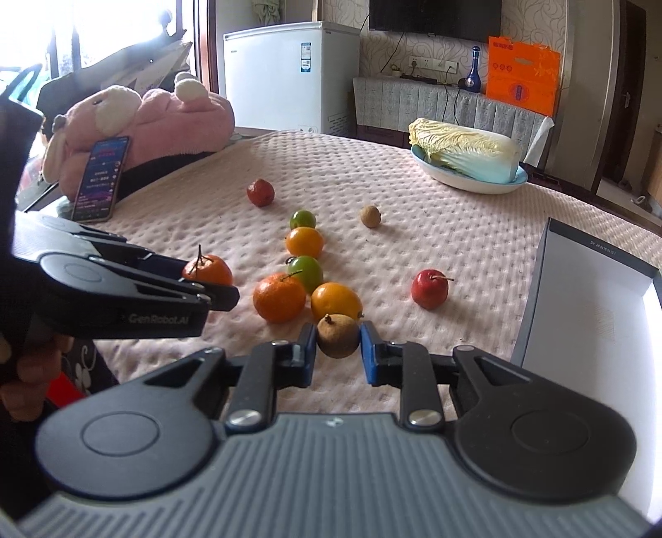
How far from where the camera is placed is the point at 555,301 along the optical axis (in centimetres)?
23.1

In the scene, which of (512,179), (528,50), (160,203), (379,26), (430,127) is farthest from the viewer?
(379,26)

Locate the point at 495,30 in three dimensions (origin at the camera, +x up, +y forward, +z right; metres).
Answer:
(1.394, 1.331, 0.995)

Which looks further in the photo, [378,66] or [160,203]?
[378,66]

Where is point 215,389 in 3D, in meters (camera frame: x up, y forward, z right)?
(-0.037, 0.073, -0.033)

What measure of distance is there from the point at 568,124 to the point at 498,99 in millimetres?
609

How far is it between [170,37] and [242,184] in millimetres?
1145

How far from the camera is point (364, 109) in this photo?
70.22 inches

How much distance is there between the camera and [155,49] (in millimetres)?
891

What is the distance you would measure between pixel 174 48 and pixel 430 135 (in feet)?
3.92

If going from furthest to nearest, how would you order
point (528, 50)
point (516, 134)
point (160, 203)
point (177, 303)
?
point (516, 134) → point (528, 50) → point (160, 203) → point (177, 303)

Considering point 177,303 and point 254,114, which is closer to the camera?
point 177,303

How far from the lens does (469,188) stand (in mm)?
402

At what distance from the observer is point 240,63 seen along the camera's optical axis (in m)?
1.73

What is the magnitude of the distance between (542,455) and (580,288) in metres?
0.30

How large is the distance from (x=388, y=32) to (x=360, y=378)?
7.521ft

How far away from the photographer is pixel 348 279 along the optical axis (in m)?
0.26

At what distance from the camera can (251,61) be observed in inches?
66.33

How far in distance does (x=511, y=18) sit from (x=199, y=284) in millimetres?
2227

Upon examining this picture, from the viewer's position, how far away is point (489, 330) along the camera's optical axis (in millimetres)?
215

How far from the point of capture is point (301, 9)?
1.87m

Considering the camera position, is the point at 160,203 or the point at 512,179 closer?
the point at 160,203

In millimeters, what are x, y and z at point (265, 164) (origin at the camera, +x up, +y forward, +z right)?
(149, 486, -117)
